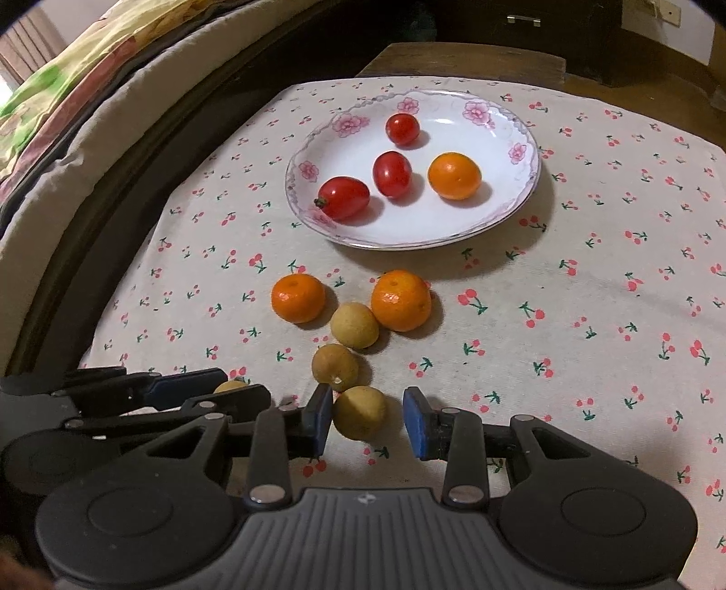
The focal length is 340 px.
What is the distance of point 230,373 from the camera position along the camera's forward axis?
215mm

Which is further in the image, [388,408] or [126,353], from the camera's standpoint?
[126,353]

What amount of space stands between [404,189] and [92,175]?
30.7 cm

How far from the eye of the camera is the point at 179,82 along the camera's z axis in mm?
278

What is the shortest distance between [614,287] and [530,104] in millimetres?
206

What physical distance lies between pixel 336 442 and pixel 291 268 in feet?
0.411

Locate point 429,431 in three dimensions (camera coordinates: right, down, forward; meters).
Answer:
(0.019, 0.036, 0.099)

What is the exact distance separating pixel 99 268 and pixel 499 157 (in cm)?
38.9

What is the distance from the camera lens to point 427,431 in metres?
0.100

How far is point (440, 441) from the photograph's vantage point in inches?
3.81

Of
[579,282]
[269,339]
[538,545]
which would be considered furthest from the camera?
[269,339]

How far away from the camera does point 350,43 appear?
494 millimetres

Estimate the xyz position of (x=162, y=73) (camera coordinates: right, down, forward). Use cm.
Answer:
(-22.5, -26.9, 25.0)

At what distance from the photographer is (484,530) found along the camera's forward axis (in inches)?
1.83

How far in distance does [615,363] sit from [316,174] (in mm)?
248

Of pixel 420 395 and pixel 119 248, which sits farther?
pixel 119 248

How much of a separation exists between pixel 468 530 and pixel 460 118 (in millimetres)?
292

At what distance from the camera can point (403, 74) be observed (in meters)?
0.352

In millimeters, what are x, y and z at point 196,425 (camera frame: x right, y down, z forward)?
(-46, 30, 81)

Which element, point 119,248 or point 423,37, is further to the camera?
point 423,37

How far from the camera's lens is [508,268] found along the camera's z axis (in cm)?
19.4

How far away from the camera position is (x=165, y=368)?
0.757 ft

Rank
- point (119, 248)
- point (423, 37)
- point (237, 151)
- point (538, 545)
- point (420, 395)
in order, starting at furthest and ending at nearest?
point (423, 37), point (237, 151), point (119, 248), point (420, 395), point (538, 545)
